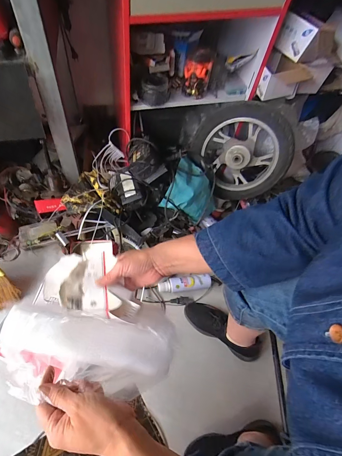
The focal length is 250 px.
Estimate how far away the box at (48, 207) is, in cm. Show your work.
Opposite edges: (35, 208), (64, 204)
Physical size ~ 11.3 cm
Size in pixels = sqrt((64 - 35)**2 + (208 - 204)**2) = 29 px
Depth = focal length * physical size / size in pixels = 250 * 11.3 / 29 = 97.4 cm
